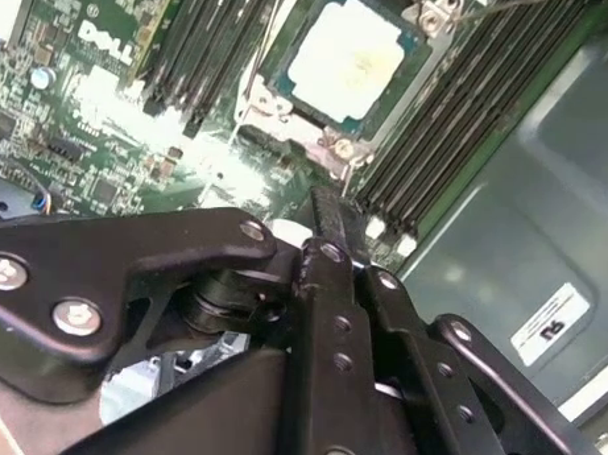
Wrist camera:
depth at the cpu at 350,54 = 24.4 centimetres
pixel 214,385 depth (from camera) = 7.4 centimetres
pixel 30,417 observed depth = 6.3 centimetres
